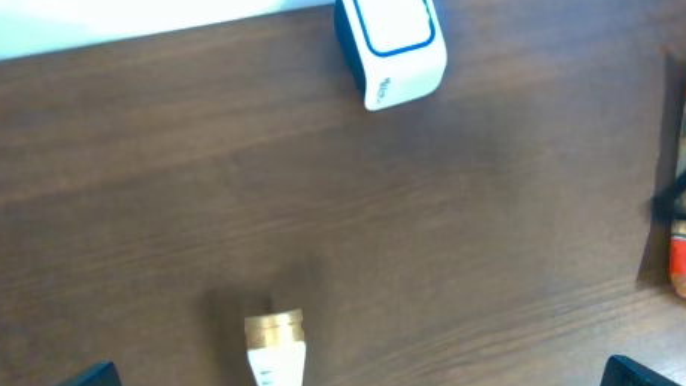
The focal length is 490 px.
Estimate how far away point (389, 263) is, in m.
0.47
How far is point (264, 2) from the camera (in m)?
0.52
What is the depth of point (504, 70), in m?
0.56
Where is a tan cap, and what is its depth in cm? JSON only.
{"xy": [272, 331], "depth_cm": 38.6}
